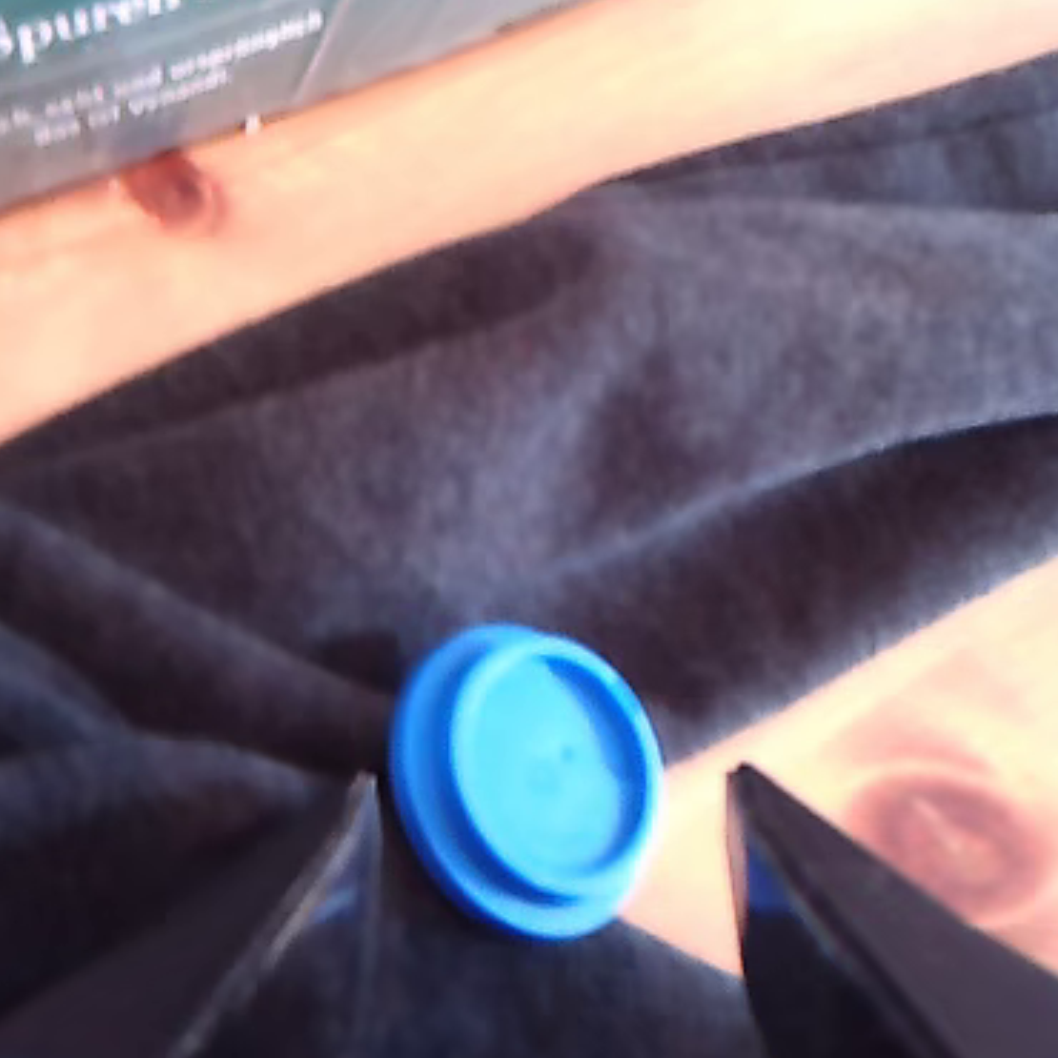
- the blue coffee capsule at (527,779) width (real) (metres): 0.03
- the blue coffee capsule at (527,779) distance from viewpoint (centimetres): 14
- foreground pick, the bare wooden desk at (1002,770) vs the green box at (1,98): green box
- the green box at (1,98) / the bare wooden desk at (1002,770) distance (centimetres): 16
